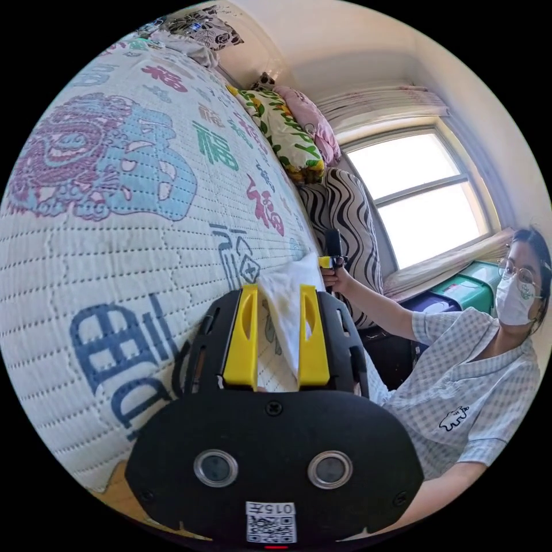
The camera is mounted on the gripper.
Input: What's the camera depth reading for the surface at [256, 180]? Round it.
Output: ~26 cm
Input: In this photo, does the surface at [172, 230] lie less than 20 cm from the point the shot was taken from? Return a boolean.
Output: true
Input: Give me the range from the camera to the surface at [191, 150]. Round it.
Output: ~12 cm
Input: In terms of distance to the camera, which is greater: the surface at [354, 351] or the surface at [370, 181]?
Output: the surface at [370, 181]
